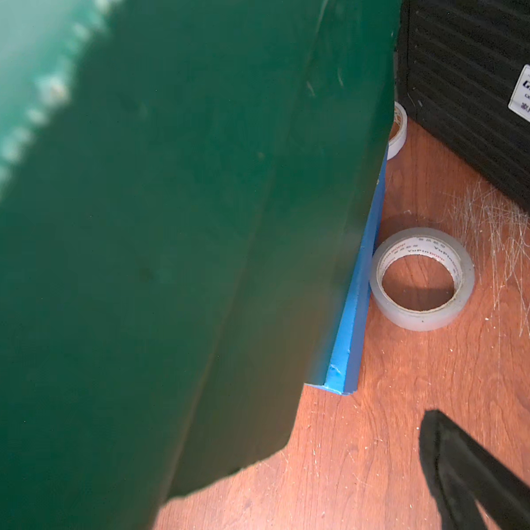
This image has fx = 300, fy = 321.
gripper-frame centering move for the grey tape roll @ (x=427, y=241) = Right 16 centimeters, down 4 centimeters.
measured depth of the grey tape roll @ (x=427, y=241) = 32 centimeters.
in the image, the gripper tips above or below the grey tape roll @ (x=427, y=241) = Below.
